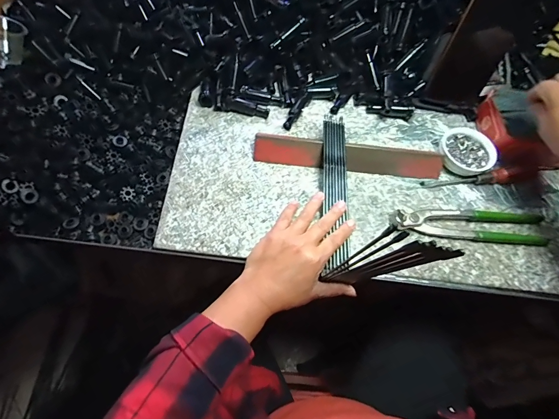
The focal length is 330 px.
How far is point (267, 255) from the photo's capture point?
0.380 metres

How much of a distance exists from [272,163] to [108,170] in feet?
0.738

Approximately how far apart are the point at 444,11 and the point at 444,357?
585mm

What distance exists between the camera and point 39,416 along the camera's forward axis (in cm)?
95.1

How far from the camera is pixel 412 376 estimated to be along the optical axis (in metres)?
0.653

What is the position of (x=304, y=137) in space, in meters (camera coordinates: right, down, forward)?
(0.036, -0.108, 0.502)

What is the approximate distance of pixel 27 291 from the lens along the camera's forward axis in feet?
3.101

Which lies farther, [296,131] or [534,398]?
[534,398]

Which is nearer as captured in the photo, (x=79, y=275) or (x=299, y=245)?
(x=299, y=245)

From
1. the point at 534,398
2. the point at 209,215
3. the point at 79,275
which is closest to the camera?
the point at 209,215

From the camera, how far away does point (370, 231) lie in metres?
0.440

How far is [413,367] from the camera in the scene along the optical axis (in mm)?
652

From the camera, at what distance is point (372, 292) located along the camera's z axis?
2.293 feet

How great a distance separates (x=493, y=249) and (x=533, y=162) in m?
0.160

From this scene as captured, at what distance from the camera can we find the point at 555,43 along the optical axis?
0.602m

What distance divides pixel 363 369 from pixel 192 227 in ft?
1.703

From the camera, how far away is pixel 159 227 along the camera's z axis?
1.337ft

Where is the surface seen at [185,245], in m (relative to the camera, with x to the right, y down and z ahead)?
(-0.117, 0.044, 0.401)

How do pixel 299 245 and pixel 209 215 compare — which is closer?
pixel 299 245

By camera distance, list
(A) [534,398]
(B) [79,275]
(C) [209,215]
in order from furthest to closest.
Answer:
(A) [534,398] → (B) [79,275] → (C) [209,215]

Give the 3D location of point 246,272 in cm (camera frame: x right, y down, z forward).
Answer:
(-3.8, 7.1, 37.7)

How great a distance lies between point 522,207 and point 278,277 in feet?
1.216

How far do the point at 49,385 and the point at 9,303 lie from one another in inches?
11.29
